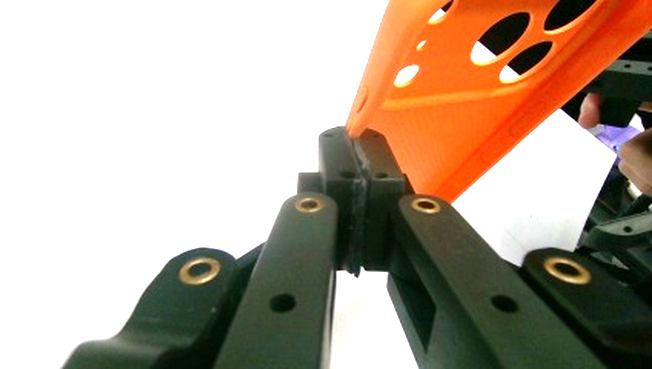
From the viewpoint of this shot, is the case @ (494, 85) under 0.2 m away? Yes
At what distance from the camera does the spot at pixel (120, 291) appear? Around 0.194 m.
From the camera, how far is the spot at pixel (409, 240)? 0.073 m or so.
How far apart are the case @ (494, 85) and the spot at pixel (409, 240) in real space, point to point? It's about 0.084 m.
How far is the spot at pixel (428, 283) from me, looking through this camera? The spot at pixel (428, 283) sits about 0.064 m away.
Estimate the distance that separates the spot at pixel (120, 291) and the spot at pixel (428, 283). It's about 0.196 m.
